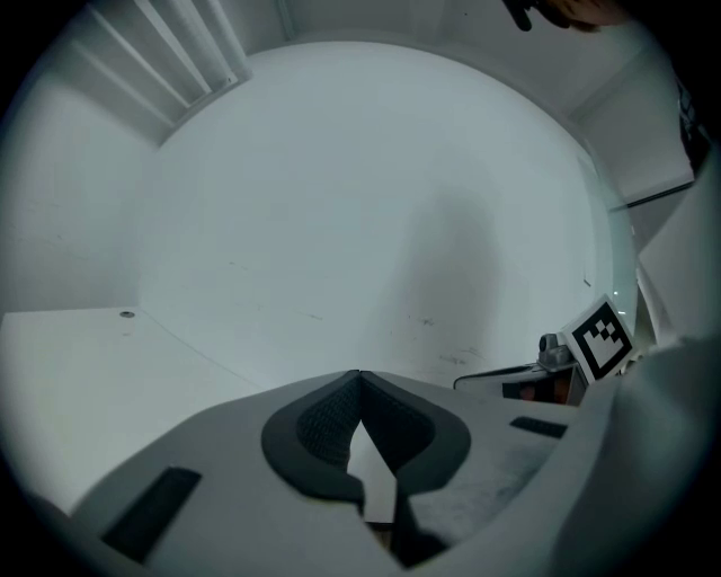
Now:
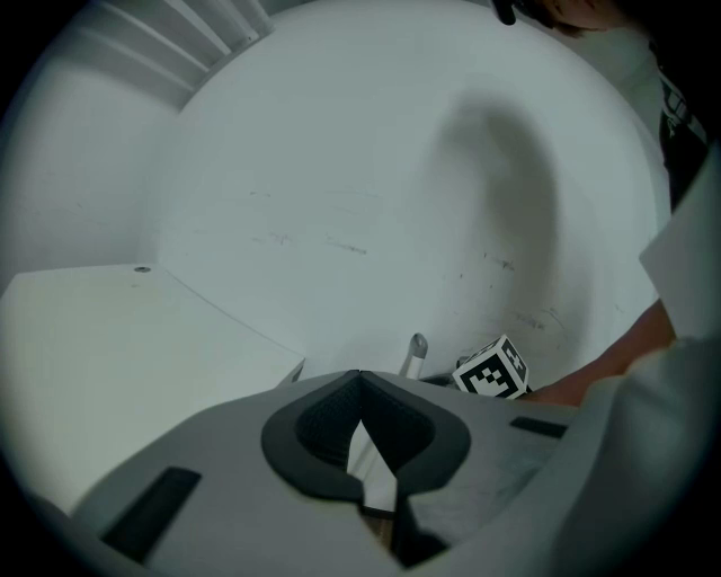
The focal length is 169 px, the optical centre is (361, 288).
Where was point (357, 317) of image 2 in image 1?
[319, 365]
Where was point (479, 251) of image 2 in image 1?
[404, 315]
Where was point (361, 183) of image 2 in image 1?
[317, 267]
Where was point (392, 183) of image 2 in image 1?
[340, 267]
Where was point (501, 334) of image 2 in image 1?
[427, 370]
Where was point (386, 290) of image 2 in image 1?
[338, 346]
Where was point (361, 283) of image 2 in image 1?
[320, 341]
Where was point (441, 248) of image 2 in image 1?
[375, 315]
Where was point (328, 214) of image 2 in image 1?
[293, 291]
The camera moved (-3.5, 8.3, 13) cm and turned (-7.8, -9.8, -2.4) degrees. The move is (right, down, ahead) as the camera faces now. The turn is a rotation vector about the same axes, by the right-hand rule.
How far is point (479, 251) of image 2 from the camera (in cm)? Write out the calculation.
Match in image 1: (404, 315)
Lens distortion: too large to triangulate
Depth ≈ 26.2 cm
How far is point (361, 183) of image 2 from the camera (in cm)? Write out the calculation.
Match in image 1: (317, 267)
Lens distortion: too large to triangulate
Depth ≈ 28.6 cm
